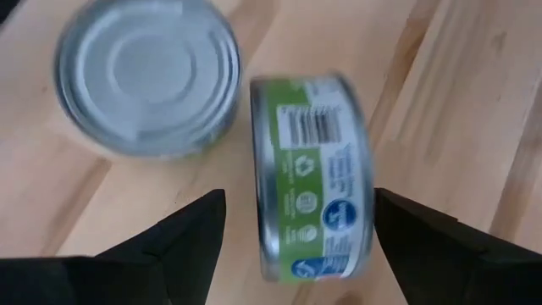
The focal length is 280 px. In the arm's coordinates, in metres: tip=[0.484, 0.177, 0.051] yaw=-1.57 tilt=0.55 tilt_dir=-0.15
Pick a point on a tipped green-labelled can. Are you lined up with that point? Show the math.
Tipped green-labelled can: at (311, 178)
Where the gripper would land: (302, 200)
Offset right in the picture ≈ -0.003 m
Offset up in the picture ≈ 0.006 m
Picture right, in the arm's axes = (cos(yaw), sin(yaw)) = (cos(-1.57), sin(-1.57)) = (0.001, -1.000)
Picture up, in the arm's axes = (-sin(yaw), cos(yaw)) = (1.000, 0.001)
Move = offset right · picture right + offset up · picture up = -0.003 · (0.001, -1.000) + 0.006 · (1.000, 0.001) = (0.006, 0.003) m
New position = tip + move = (0.484, 0.177) + (0.006, 0.003) = (0.490, 0.180) m
Distance to move = √(0.006² + 0.003²) = 0.007 m
Lined up (within 0.02 m)? 0.007 < 0.02, so yes
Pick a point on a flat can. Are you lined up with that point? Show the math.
Flat can: at (149, 76)
Where the gripper would land: (302, 200)
Offset right in the picture ≈ -0.070 m
Offset up in the picture ≈ 0.059 m
Picture right, in the arm's axes = (cos(yaw), sin(yaw)) = (cos(-1.57), sin(-1.57)) = (0.001, -1.000)
Picture up, in the arm's axes = (-sin(yaw), cos(yaw)) = (1.000, 0.001)
Move = offset right · picture right + offset up · picture up = -0.070 · (0.001, -1.000) + 0.059 · (1.000, 0.001) = (0.059, 0.070) m
New position = tip + move = (0.484, 0.177) + (0.059, 0.070) = (0.543, 0.247) m
Distance to move = √(0.059² + 0.070²) = 0.092 m
Lined up (within 0.02 m)? 0.092 ≥ 0.02, so no
